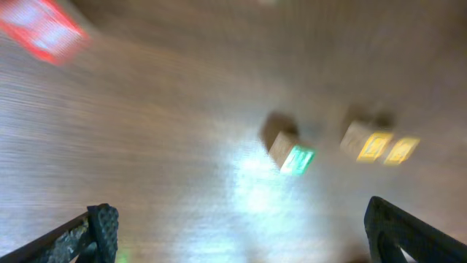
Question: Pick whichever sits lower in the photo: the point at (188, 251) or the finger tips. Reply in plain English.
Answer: In the photo, the point at (188, 251) appears lower than the finger tips.

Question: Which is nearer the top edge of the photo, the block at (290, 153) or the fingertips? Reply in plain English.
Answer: The block at (290, 153) is nearer the top of the photo than the fingertips.

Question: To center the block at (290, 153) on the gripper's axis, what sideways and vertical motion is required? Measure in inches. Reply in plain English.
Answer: You'd move 2.4 inches right and 2.3 inches down.

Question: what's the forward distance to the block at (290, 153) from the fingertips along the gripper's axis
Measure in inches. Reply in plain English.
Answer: Roughly 5.8 inches ahead of the tips.

